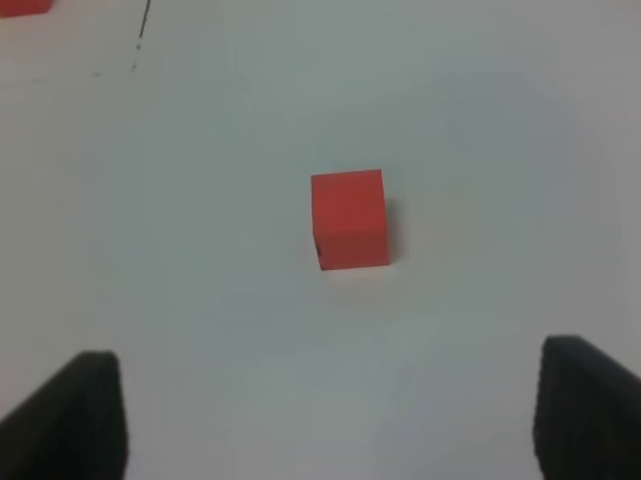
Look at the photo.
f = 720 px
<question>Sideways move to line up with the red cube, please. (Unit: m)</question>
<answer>right 0.031m</answer>
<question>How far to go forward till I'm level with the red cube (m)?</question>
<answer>approximately 0.234m</answer>
